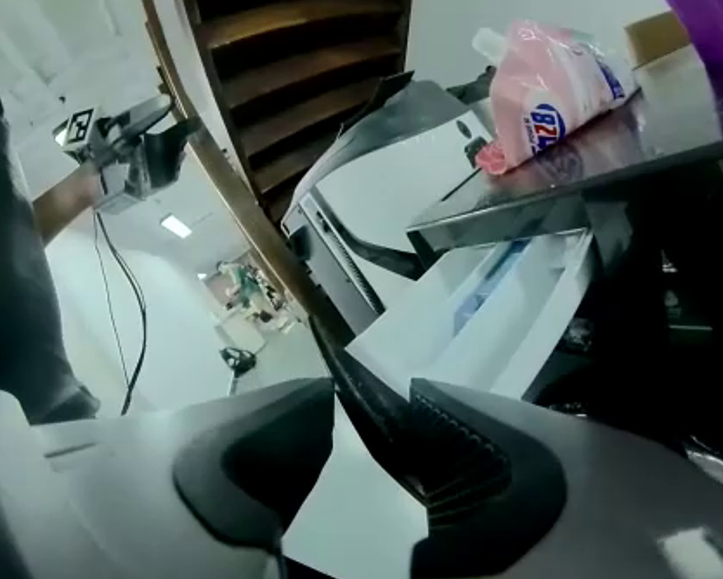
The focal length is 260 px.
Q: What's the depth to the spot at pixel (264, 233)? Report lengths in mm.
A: 1460 mm
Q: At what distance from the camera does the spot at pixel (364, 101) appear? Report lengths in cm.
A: 142.1 cm
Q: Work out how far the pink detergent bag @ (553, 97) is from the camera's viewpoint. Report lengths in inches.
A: 6.1 in
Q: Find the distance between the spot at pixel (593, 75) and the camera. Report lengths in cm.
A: 13.8 cm
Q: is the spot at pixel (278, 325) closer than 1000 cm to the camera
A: yes
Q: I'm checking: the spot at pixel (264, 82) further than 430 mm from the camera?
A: yes
